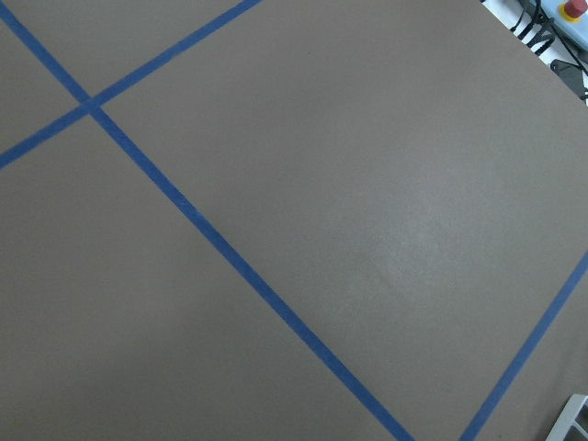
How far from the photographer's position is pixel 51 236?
30.3 cm

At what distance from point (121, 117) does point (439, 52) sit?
316 mm

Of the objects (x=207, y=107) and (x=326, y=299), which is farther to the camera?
(x=207, y=107)

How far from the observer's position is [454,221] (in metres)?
0.383

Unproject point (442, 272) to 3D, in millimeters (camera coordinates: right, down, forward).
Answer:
(127, 46, 365)

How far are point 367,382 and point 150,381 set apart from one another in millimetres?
158

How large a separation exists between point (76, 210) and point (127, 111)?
90 millimetres

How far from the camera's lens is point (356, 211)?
36.3 centimetres

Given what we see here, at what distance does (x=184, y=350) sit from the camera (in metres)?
0.301

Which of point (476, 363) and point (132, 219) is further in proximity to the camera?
point (476, 363)

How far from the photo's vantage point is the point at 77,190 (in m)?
0.316

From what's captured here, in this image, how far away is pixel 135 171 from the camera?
330 mm

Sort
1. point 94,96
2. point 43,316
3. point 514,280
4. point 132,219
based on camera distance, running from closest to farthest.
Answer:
point 43,316 → point 132,219 → point 94,96 → point 514,280

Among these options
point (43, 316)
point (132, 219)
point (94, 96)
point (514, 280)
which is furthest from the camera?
point (514, 280)

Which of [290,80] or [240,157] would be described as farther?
[290,80]

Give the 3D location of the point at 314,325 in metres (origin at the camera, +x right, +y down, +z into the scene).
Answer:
(0.015, 0.082, 0.327)

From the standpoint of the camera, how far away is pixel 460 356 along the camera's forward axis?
0.347m

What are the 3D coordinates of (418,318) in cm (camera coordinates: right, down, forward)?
(10.1, 8.1, 34.8)

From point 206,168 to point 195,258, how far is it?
0.074 meters

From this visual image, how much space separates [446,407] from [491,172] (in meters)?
0.219

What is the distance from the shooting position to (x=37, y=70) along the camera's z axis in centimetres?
33.6

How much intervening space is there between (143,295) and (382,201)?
0.209 meters

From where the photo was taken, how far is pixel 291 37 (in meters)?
0.401
